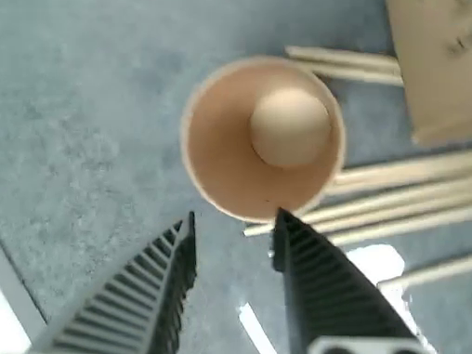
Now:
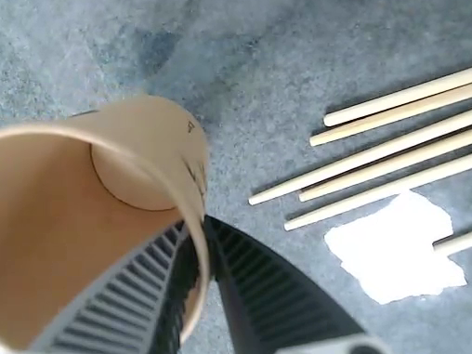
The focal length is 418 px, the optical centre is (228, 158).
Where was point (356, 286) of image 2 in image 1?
hidden
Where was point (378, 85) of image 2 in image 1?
[348, 160]
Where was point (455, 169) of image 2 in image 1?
[396, 228]
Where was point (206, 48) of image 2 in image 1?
hidden
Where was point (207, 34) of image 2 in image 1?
hidden
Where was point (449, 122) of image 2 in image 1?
[395, 193]
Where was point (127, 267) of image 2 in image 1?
on the gripper
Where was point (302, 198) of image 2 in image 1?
hidden
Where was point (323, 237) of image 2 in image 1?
hidden
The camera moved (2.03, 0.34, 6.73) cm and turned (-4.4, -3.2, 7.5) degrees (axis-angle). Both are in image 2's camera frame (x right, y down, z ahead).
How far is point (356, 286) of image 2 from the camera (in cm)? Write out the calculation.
In image 1: hidden, so can't triangulate
Estimated depth ~ 21.4 cm
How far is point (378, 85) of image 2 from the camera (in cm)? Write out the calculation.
In image 1: (348, 160)
Lens distortion: small
Without the rotation = (348, 160) rotated by (4.4, 3.2, -7.5) degrees = (371, 110)
Disparity in y = 110 - 85 = 25 px
Pixels from centre = 110 - 158 = -48 px
Depth = (focal length * move down - pixels from centre * move ahead) / disparity = (418 * 0.34 - (-48) * 6.73) / 25 = (142.12 - (-323.04)) / 25 = 465.16 / 25 = 18.6 cm
